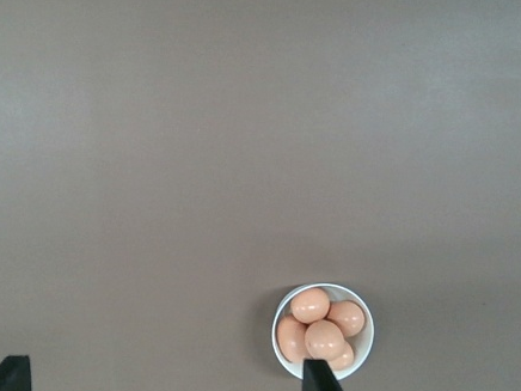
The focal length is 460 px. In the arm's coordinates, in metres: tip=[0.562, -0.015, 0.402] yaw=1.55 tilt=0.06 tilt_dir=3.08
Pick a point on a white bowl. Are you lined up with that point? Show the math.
White bowl: pixel (361, 342)
Going straight down, the gripper lands at: (188, 231)
Gap right in the image ~ 0.198 m
Gap up in the image ~ -0.130 m
Image right, in the arm's axes = (cos(yaw), sin(yaw)) = (cos(1.55), sin(1.55)) = (0.021, 1.000)
Image up, in the arm's axes = (-sin(yaw), cos(yaw)) = (-1.000, 0.021)
Move = gap right * image right + gap up * image up = 0.198 * (0.021, 1.000) + (-0.130) * (-1.000, 0.021) = (0.134, 0.195) m
New position = tip + move = (0.562, -0.015) + (0.134, 0.195) = (0.696, 0.180) m
Distance to move = sqrt(0.134**2 + 0.195**2) = 0.237 m
Lined up (within 0.02 m)? 0.237 >= 0.02, so no
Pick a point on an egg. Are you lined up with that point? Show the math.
Egg: pixel (311, 305)
Going straight down, the gripper lands at: (188, 231)
Gap right in the image ~ 0.136 m
Gap up in the image ~ -0.080 m
Image right, in the arm's axes = (cos(yaw), sin(yaw)) = (cos(1.55), sin(1.55)) = (0.021, 1.000)
Image up, in the arm's axes = (-sin(yaw), cos(yaw)) = (-1.000, 0.021)
Move = gap right * image right + gap up * image up = 0.136 * (0.021, 1.000) + (-0.080) * (-1.000, 0.021) = (0.083, 0.134) m
New position = tip + move = (0.562, -0.015) + (0.083, 0.134) = (0.645, 0.119) m
Distance to move = sqrt(0.083**2 + 0.134**2) = 0.158 m
Lined up (within 0.02 m)? 0.158 >= 0.02, so no
